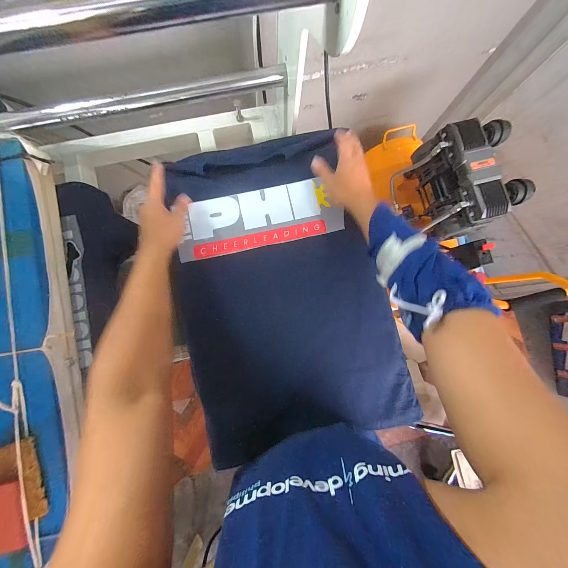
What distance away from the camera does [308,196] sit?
20.02 inches

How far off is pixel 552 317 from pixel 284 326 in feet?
6.115

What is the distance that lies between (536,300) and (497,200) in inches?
53.57

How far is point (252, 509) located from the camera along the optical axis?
0.775 feet

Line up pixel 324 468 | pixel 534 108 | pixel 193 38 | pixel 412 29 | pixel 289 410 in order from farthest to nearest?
1. pixel 534 108
2. pixel 412 29
3. pixel 193 38
4. pixel 289 410
5. pixel 324 468

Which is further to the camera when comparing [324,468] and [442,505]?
[324,468]

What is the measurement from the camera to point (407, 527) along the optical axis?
196 millimetres

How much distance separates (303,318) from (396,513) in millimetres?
329

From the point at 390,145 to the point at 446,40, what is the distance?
29.9 cm

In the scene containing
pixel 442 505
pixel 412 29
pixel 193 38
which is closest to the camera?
pixel 442 505

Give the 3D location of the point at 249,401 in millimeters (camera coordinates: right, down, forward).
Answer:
(-68, 230, 477)

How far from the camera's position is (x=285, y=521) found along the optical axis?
0.214 meters

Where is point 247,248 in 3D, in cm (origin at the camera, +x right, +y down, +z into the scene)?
(-7.5, -7.1, 49.2)

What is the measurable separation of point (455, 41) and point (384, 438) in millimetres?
1787

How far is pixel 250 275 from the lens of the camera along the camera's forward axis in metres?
0.500

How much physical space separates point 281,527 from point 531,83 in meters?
1.331

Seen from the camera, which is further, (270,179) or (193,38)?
(193,38)

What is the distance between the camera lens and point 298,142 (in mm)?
487

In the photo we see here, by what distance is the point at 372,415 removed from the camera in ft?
1.544

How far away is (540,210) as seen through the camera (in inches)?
38.81

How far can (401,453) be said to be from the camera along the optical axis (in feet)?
4.413

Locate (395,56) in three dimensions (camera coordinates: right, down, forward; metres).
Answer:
(0.332, -0.678, 0.724)

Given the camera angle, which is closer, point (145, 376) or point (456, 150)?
point (145, 376)
